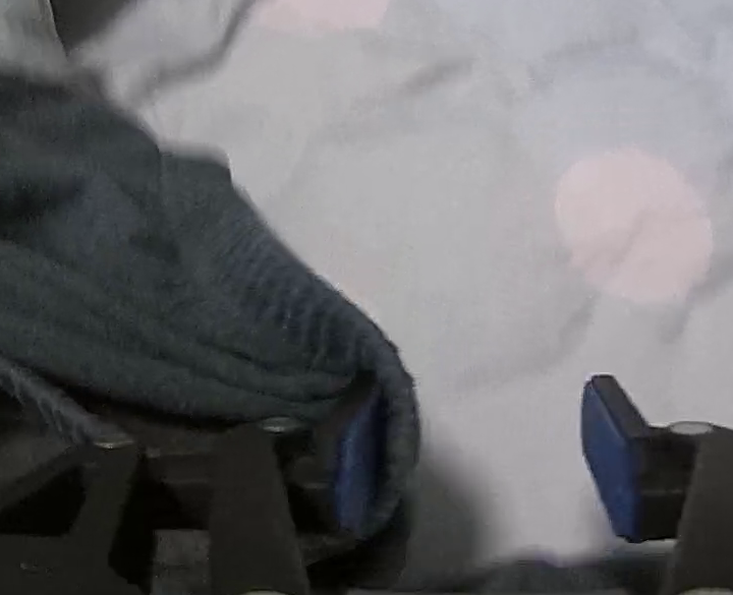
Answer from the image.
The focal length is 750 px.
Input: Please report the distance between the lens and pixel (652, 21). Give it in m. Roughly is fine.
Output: 0.34 m
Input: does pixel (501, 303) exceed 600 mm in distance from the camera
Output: nope
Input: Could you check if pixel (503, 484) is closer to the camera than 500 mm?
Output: yep
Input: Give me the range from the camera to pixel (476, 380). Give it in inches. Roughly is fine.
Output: 10 in
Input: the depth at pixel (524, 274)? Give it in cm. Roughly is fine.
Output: 28 cm
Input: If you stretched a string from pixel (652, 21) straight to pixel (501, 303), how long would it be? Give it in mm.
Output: 175 mm
